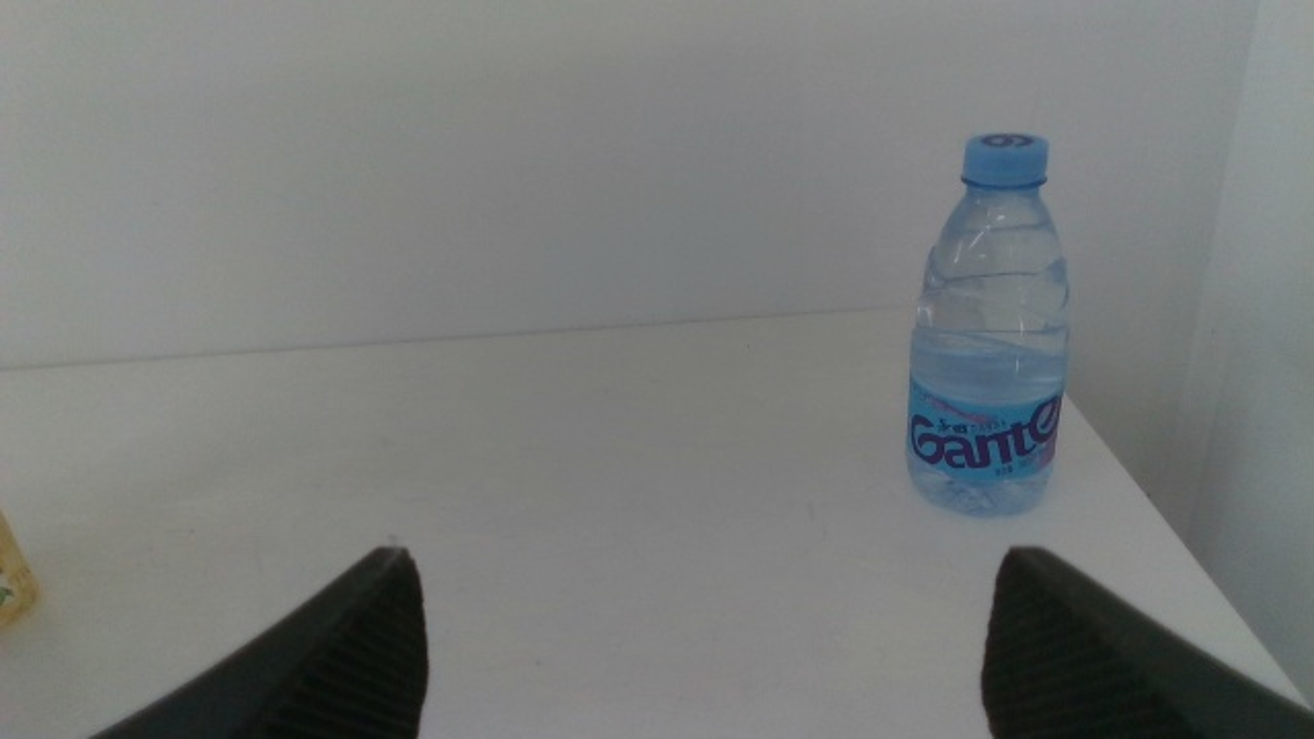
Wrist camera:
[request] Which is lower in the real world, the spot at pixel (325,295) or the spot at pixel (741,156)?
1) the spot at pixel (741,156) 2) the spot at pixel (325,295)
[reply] 2)
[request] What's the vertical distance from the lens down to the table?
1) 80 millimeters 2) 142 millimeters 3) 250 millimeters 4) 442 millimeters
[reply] 3)
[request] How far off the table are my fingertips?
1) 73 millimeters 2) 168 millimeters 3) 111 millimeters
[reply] 2)
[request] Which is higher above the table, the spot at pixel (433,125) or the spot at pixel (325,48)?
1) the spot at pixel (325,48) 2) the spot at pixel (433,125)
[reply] 1)
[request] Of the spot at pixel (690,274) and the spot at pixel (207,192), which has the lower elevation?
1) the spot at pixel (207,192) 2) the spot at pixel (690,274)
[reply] 2)
